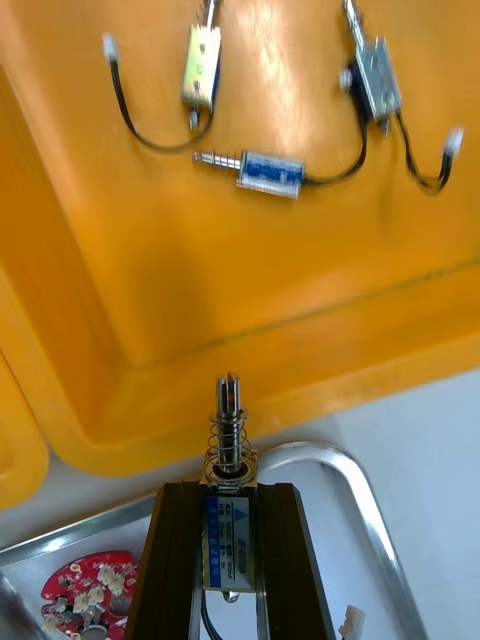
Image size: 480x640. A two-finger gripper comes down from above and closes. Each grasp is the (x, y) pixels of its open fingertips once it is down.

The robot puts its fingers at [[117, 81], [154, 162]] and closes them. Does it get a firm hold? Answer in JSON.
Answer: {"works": false, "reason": "finger_hits_object"}

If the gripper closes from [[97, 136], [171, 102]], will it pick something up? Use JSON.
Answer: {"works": true}

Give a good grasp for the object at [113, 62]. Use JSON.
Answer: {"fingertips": [[102, 113], [158, 96]]}

